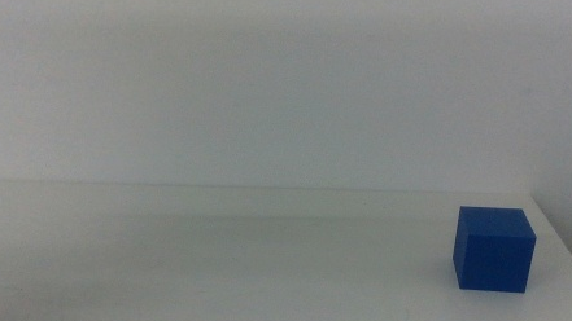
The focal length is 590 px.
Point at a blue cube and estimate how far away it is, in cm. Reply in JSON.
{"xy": [494, 234], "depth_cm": 45.1}
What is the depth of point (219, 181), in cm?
66.4
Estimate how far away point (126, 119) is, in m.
0.64
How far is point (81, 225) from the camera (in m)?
0.57
